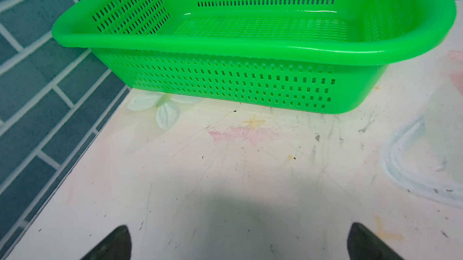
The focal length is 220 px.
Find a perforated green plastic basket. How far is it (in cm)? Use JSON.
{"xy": [238, 48], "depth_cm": 15.9}
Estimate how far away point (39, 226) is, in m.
0.193
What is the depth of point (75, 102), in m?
0.299
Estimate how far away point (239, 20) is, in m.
0.376
